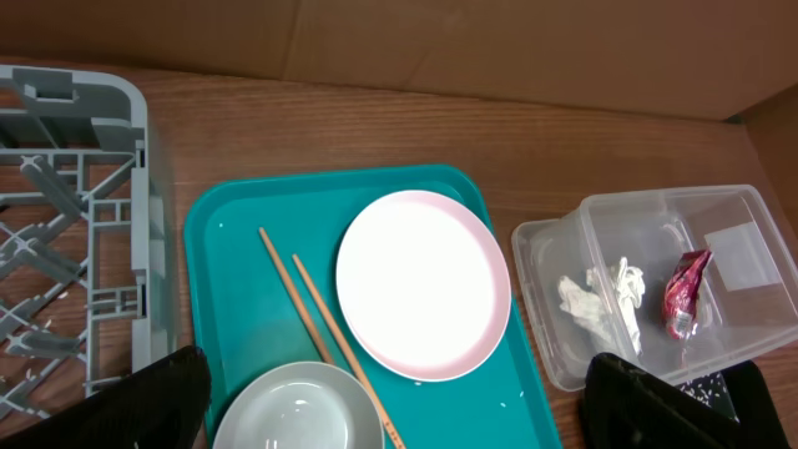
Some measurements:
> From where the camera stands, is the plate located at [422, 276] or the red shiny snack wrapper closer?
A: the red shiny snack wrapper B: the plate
B
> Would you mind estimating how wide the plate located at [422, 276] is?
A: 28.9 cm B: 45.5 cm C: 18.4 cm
C
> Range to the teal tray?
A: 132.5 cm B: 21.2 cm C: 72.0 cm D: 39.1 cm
D
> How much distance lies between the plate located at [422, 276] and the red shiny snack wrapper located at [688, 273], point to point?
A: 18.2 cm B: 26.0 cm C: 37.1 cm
C
